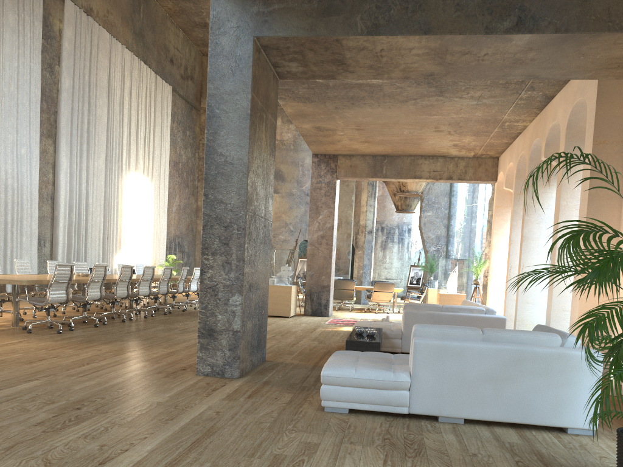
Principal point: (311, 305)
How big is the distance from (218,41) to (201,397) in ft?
11.0

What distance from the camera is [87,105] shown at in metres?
17.0

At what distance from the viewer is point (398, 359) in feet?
15.1

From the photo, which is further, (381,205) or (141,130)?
(381,205)

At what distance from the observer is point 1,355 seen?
581cm

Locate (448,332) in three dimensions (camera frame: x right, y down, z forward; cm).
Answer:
(105, 20, 410)

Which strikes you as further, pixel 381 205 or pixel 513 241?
pixel 381 205

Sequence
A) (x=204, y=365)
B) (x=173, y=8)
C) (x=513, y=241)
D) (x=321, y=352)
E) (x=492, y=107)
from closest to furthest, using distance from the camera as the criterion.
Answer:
(x=204, y=365), (x=321, y=352), (x=492, y=107), (x=513, y=241), (x=173, y=8)

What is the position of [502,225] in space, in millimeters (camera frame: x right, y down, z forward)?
(4360, -1835, 12184)

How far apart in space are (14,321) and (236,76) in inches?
217

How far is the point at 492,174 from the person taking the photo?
12.1 m

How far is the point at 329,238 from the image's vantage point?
41.8ft

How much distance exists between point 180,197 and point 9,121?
38.1 ft

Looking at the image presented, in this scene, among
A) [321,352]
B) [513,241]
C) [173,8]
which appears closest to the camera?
[321,352]

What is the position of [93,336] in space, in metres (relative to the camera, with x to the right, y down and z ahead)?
(-3.09, 0.44, 7.58)

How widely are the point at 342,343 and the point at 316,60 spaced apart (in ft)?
13.5

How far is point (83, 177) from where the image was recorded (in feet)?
55.4

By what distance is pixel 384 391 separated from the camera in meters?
4.09

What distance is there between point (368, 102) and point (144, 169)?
14.6m

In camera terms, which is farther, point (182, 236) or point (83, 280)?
point (182, 236)

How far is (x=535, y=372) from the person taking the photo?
154 inches

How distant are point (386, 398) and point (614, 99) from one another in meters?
4.78

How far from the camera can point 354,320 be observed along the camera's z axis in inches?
485
